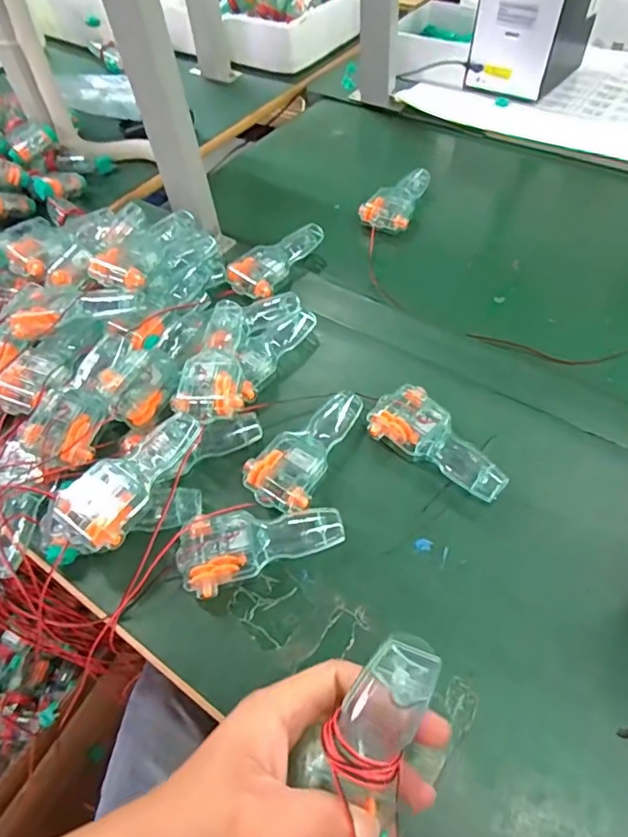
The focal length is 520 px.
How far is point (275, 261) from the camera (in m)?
0.580
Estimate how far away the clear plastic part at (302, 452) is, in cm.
45.4
